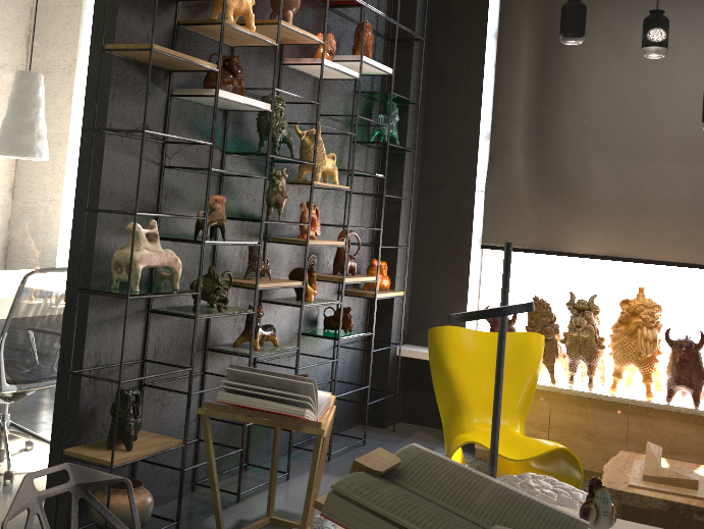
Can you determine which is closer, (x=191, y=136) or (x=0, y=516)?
(x=0, y=516)

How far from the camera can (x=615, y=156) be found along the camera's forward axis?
6018 mm

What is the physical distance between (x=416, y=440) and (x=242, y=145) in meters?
3.06

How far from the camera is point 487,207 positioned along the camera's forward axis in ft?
21.0

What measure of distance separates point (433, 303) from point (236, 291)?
6.90ft

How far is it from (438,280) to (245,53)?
100 inches

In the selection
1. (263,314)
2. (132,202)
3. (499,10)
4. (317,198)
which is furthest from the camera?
(499,10)

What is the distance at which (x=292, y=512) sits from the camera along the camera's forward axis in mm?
4532

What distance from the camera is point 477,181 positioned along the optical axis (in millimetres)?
6454

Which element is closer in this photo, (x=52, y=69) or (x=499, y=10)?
(x=52, y=69)

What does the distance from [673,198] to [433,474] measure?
179 inches

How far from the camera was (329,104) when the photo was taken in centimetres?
562

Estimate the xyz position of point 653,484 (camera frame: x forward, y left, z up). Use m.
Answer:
(4.39, -1.40, -1.02)

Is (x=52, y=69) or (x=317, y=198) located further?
(x=317, y=198)

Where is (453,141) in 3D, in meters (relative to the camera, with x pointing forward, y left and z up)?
(6.50, -0.74, 0.89)

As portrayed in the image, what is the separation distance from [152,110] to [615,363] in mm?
3108

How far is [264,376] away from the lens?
12.8 ft

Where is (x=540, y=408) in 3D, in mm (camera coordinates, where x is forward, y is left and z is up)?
(5657, -1146, -864)

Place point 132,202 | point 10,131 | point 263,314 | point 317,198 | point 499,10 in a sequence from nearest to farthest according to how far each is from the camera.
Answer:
1. point 10,131
2. point 132,202
3. point 263,314
4. point 317,198
5. point 499,10

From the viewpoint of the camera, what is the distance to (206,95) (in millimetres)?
4061

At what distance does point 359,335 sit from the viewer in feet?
18.7

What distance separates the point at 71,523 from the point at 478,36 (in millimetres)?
5084

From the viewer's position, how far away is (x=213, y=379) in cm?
475
